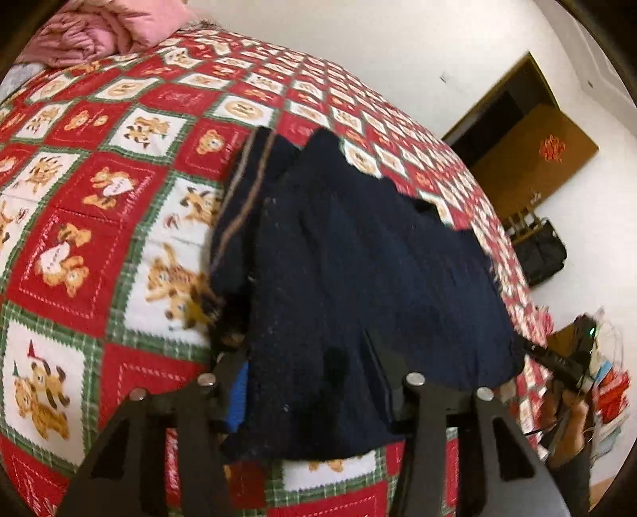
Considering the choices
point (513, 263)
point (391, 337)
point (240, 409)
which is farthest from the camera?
point (513, 263)

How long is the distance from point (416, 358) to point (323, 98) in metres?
0.555

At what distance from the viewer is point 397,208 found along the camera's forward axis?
27.4cm

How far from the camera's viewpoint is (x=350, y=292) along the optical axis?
170 millimetres

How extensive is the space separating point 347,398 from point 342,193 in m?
0.173

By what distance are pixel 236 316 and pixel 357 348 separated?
8.0 cm

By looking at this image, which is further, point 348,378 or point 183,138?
point 183,138

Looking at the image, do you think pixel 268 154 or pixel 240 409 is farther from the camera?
pixel 268 154

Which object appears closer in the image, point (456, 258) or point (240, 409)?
point (240, 409)

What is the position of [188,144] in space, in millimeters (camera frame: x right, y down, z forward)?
(-125, -130, 202)

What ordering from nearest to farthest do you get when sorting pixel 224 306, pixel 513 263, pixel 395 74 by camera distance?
pixel 224 306 < pixel 513 263 < pixel 395 74

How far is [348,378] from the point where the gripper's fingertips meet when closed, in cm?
3.9

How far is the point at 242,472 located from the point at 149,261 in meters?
0.144

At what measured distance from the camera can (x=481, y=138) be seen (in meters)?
2.767

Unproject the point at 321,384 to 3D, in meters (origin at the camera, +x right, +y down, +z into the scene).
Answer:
(0.006, 0.065, 0.129)

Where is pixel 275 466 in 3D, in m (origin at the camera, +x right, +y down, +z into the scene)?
(-0.021, 0.116, 0.109)

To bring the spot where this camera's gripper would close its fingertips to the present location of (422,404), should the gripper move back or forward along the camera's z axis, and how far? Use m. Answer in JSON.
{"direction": "back", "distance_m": 0.070}

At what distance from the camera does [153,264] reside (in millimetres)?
137

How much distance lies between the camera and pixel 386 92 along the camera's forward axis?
156.3 centimetres

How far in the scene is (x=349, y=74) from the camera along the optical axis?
89.0 centimetres

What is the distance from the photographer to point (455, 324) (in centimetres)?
23.0

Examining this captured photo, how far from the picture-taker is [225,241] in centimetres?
14.4

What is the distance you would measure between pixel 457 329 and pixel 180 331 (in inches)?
10.28

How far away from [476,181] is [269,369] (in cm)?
310.1

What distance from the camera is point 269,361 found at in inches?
4.32

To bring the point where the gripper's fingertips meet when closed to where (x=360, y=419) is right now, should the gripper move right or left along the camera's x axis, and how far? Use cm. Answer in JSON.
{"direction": "right", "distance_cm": 3.1}

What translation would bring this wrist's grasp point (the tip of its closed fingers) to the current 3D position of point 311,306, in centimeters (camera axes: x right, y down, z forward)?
(0.0, -1.4, 1.3)
